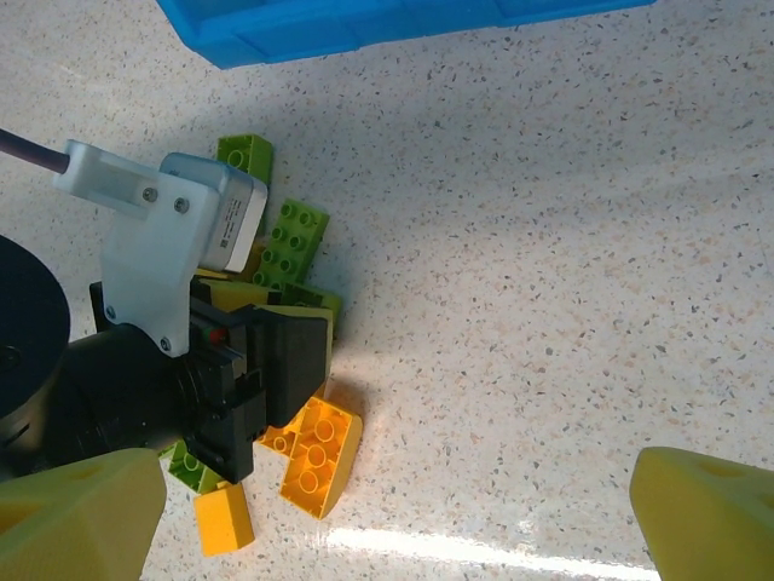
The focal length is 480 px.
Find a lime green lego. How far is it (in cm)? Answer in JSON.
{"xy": [296, 235], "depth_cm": 29.8}
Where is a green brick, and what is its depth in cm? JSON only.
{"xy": [296, 295], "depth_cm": 29.8}
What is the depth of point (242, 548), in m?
0.314
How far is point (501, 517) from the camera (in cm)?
24.3
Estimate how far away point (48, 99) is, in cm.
46.0
